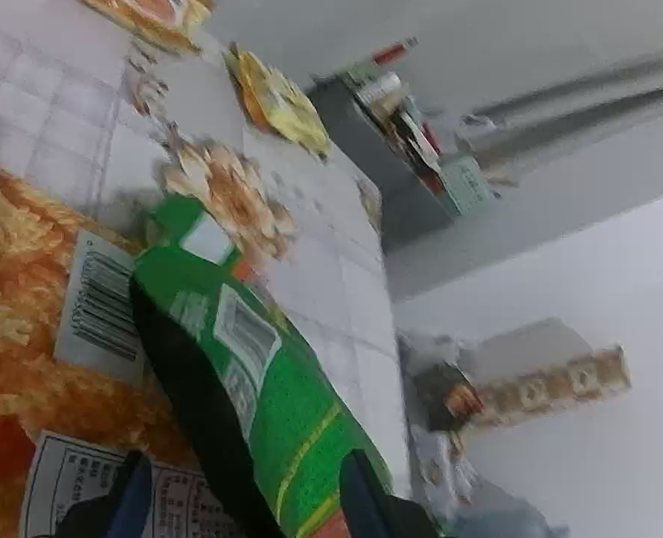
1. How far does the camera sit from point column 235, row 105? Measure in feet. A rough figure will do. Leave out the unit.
1
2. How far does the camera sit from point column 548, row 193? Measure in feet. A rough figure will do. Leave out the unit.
4
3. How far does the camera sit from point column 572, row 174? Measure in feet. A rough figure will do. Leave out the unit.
4
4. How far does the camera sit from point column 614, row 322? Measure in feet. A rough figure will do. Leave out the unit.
5
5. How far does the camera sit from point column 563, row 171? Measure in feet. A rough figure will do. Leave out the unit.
4
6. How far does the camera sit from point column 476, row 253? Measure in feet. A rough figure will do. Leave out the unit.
5
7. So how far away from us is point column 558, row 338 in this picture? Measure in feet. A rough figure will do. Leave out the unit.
6
